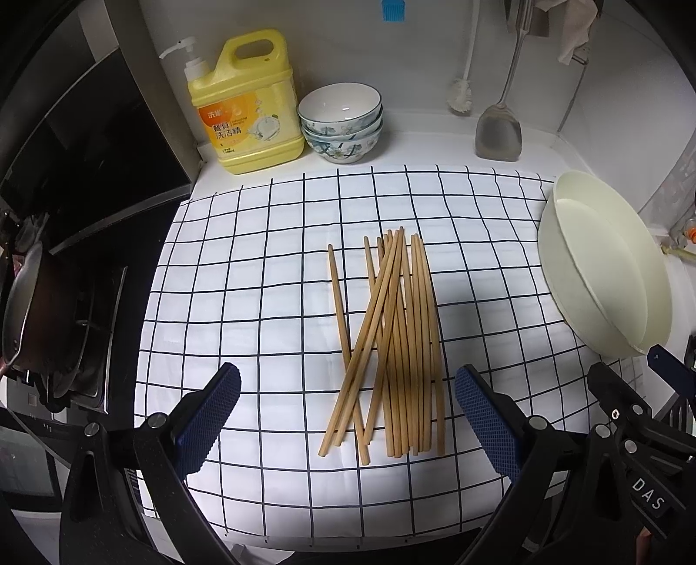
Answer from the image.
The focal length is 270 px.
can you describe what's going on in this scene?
a bunch of wooden chopsticks is lying loosely on a cloth on a kitchen counter, with gripper fingers on either side. behind them are a yellow pump bottle and a stack of bowls, with a pale basin to the right. a stove with a pan is off to the left.
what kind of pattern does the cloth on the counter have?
it has a grid of thin black lines on white.
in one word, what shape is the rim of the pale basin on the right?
oval
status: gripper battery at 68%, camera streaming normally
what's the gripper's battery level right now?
it's at 68%
Can you tell me whether the point at [306, 135] or the point at [412, 413] is closer to the camera? Tell me briefly.
Should be the point at [412, 413].
